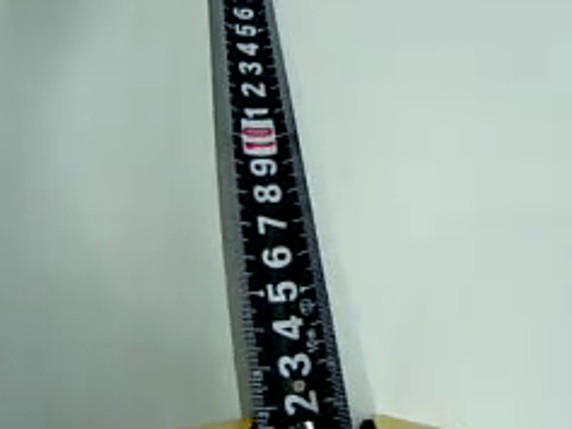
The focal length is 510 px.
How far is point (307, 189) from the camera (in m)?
0.154
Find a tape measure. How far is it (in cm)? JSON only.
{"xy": [286, 338], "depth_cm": 12.9}
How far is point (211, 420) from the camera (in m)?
0.128
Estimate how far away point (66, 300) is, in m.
0.146
